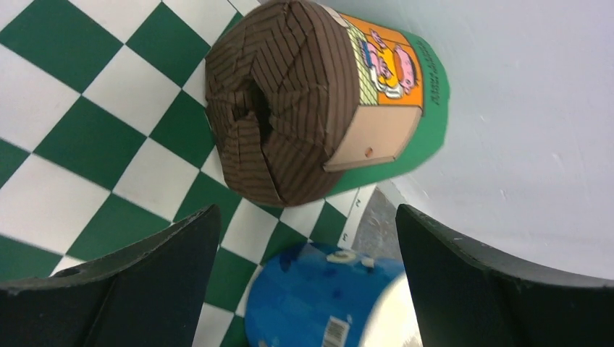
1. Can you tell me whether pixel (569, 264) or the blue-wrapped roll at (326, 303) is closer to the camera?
The blue-wrapped roll at (326, 303) is the nearer one.
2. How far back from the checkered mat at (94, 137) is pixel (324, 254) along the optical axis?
Roughly 62 millimeters farther from the camera.
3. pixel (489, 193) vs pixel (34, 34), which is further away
Pixel (489, 193).
